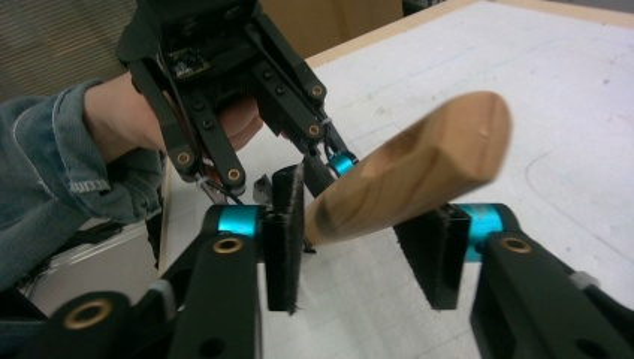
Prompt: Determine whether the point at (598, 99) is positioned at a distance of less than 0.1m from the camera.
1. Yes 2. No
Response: 2

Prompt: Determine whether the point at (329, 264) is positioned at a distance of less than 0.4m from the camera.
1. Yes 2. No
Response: 1

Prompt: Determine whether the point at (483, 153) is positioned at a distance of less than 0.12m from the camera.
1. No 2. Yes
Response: 2

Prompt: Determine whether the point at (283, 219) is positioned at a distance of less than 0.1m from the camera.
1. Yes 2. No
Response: 1

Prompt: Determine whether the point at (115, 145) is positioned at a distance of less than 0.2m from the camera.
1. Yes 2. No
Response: 2

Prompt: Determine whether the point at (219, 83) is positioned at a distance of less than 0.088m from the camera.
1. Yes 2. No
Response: 2

